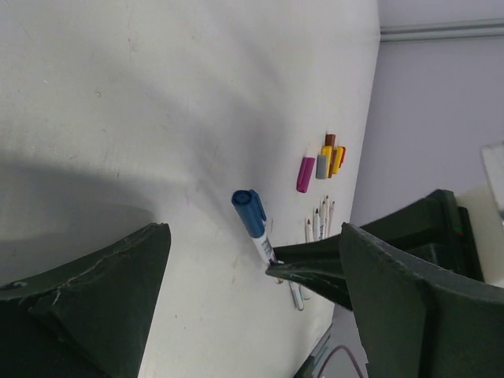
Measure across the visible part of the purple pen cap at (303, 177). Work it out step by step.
Real span ≈ 3.9 cm
Edge pixels: (300, 191), (309, 158)
Span in the image = √((309 - 300)² + (191 - 158)²) = 34 px
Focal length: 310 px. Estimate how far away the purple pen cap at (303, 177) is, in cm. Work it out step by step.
Distance from the camera = focal length × real span / span in the image = 310 × 3.9 / 34 = 35.6 cm
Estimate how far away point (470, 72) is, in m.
0.688
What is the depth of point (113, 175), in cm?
12.6
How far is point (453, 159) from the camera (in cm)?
68.4
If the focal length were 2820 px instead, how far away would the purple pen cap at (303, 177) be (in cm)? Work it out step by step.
Distance from the camera = focal length × real span / span in the image = 2820 × 3.9 / 34 = 323.5 cm
